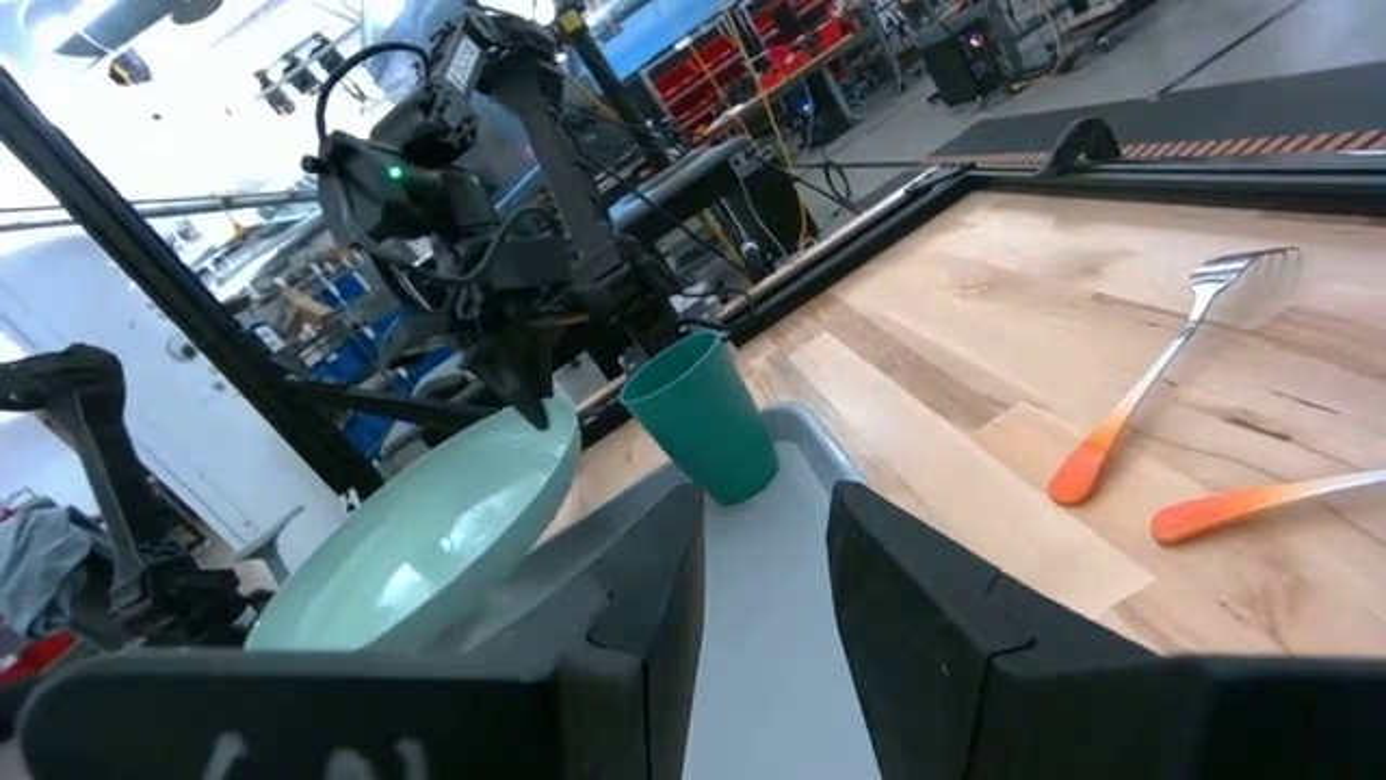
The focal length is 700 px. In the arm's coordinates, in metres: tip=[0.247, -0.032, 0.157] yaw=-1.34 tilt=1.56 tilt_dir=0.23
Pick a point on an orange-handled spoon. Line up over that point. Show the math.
Orange-handled spoon: at (1220, 510)
Spot straight below the gripper: below the picture
Offset right in the picture ≈ 0.116 m
Offset up in the picture ≈ 0.140 m
Picture right, in the arm's axes = (cos(yaw), sin(yaw)) = (cos(-1.34), sin(-1.34)) = (0.229, -0.973)
Picture up, in the arm's axes = (-sin(yaw), cos(yaw)) = (0.973, 0.229)
Move = offset right * picture right + offset up * picture up = 0.116 * (0.229, -0.973) + 0.140 * (0.973, 0.229) = (0.163, -0.081) m
New position = tip + move = (0.247, -0.032) + (0.163, -0.081) = (0.410, -0.113) m
Length of the move = sqrt(0.163^2 + (-0.081)^2) = 0.182 m
Already lined up (within 0.02 m)? 0.182 >= 0.02, so no
